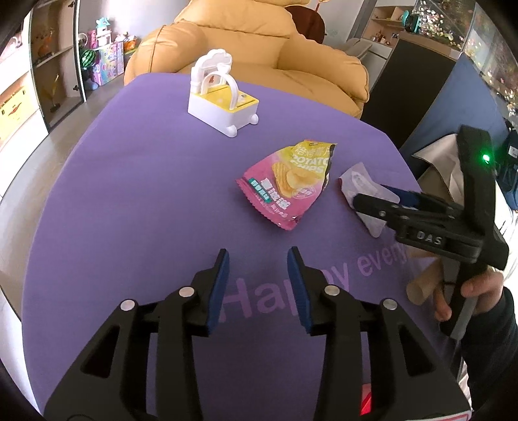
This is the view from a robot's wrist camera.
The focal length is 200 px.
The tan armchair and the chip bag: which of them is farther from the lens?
tan armchair
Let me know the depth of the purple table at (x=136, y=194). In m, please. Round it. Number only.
0.13
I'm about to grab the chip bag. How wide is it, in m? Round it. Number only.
0.06
